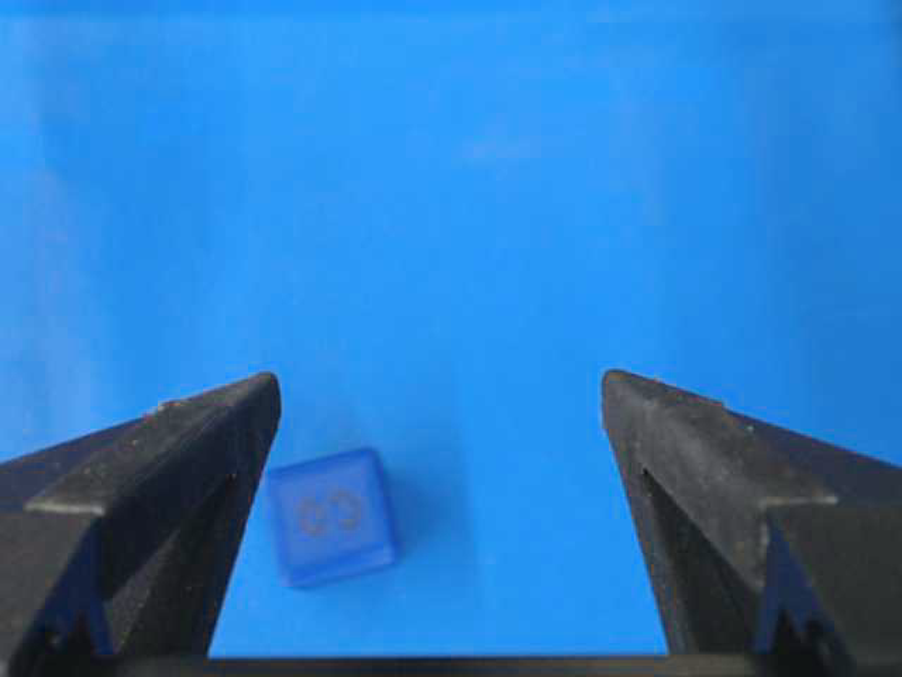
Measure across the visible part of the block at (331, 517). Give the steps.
Actual span: about 4.0 cm
Edge pixels: (318, 459), (345, 577)
Span in pixels = sqrt((345 - 318)^2 + (577 - 459)^2) = 121 px
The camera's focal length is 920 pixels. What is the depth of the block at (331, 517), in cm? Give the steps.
Distance from the camera = focal length * actual span / span in pixels = 920 * 4.0 / 121 = 30.4 cm
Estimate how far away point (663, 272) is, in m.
0.38
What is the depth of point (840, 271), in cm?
38.2
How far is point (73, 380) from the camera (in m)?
0.35
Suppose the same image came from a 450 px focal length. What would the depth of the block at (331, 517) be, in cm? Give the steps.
Distance from the camera = focal length * actual span / span in pixels = 450 * 4.0 / 121 = 14.9 cm
